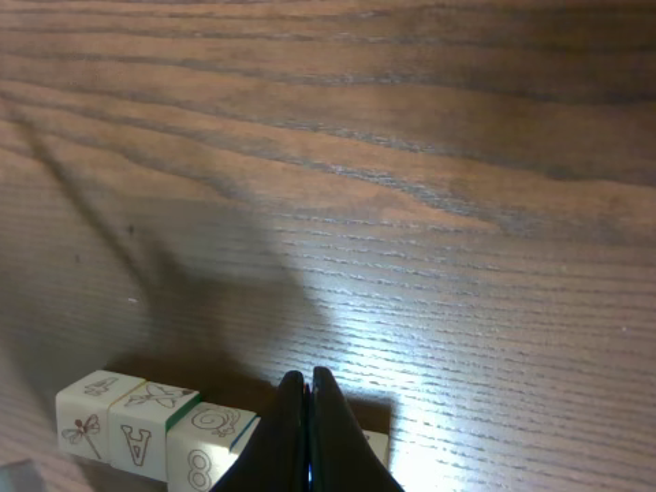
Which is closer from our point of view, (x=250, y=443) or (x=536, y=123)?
(x=250, y=443)

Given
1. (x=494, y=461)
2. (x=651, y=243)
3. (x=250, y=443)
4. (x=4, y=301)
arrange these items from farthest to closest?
1. (x=4, y=301)
2. (x=494, y=461)
3. (x=651, y=243)
4. (x=250, y=443)

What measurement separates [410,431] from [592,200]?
11.2 cm

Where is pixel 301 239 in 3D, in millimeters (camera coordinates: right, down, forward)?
(-11, -3, 186)

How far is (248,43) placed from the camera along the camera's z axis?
0.584ft

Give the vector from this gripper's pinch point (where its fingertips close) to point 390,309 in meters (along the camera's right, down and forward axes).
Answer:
(0.031, -0.009, 0.086)

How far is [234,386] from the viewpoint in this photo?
0.671ft

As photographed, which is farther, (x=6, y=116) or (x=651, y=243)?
(x=6, y=116)

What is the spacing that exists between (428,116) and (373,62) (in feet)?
0.096

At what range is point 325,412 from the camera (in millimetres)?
75

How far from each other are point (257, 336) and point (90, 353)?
9.7cm

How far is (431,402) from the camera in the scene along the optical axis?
18.2cm

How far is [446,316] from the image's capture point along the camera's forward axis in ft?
0.577

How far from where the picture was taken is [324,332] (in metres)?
0.189

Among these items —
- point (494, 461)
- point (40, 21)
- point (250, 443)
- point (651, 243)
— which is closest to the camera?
point (250, 443)

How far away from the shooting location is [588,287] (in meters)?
0.162

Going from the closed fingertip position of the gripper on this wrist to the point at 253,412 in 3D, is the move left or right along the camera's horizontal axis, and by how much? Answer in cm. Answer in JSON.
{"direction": "left", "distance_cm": 2.8}

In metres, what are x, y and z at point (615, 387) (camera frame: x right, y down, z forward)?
(0.102, 0.051, 0.164)

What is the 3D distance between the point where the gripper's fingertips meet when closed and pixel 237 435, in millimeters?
106

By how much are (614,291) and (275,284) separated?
0.126 m

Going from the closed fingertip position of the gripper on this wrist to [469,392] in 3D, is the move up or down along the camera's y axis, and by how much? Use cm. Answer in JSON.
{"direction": "down", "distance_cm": 2.3}

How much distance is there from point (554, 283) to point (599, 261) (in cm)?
1.6

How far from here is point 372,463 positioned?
60mm

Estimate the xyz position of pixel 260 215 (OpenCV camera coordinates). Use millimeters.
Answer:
(-29, -13, 189)

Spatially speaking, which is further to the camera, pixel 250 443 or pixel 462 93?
pixel 462 93

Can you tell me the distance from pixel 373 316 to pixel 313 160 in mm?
68

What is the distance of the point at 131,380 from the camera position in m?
0.215
